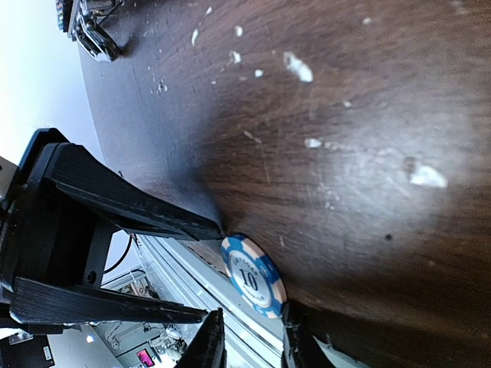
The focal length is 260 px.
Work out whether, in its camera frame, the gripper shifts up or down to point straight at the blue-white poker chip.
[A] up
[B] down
A
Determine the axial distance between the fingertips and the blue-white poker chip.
0.4 inches
